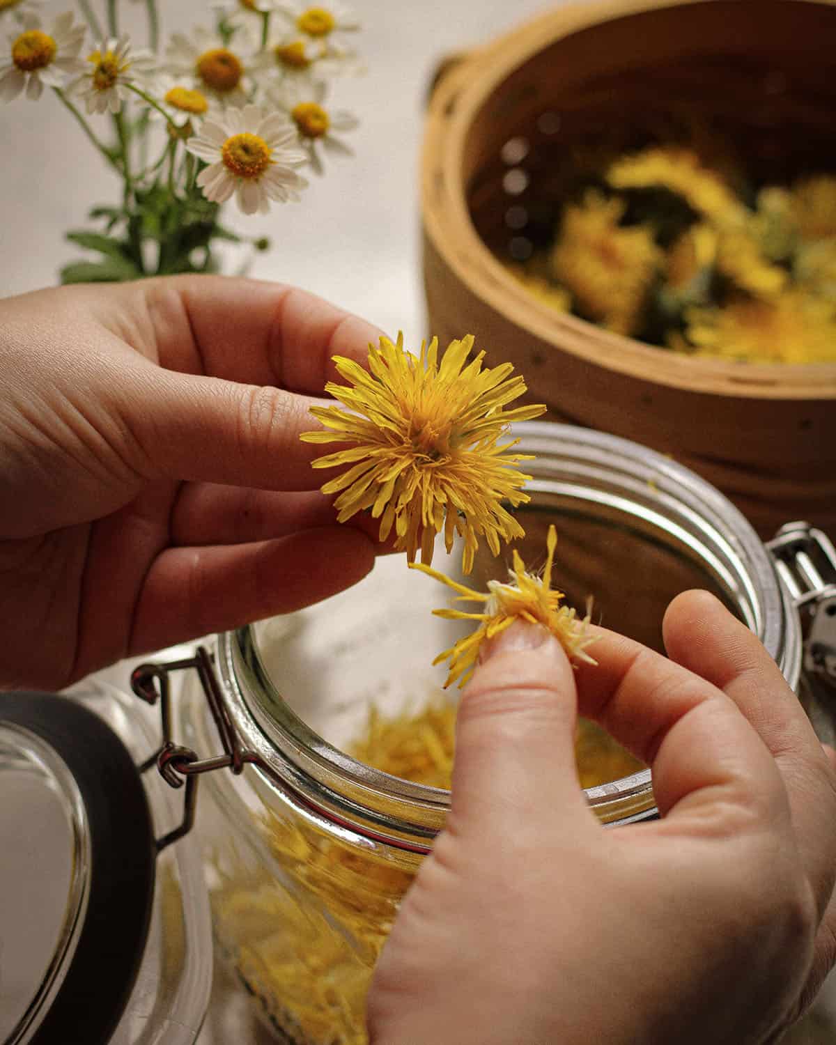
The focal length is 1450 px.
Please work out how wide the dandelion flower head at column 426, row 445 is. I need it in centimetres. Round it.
4
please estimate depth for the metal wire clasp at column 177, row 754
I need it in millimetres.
296
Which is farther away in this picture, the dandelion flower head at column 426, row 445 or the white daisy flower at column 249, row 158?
white daisy flower
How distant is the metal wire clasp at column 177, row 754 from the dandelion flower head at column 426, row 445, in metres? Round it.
0.08
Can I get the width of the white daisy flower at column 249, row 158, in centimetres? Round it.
3
